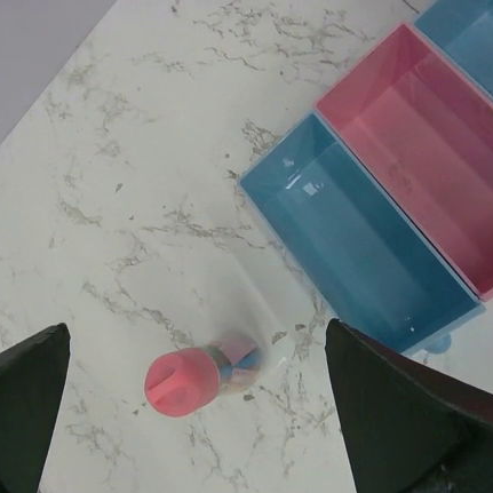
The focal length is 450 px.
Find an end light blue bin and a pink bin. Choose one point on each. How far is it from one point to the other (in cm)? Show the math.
End light blue bin: at (373, 268), depth ~ 35.2 cm
Pink bin: at (464, 172), depth ~ 32.2 cm
Gap across the image ~ 8.9 cm
Depth gap = 35.2 - 32.2 = 3.0 cm
Straight-line distance = sqrt(gap across the image**2 + depth gap**2) = sqrt(8.9**2 + 3.0**2) = 9.4 cm
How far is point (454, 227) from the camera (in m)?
0.33
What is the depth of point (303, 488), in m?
0.37
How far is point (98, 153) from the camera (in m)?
0.49
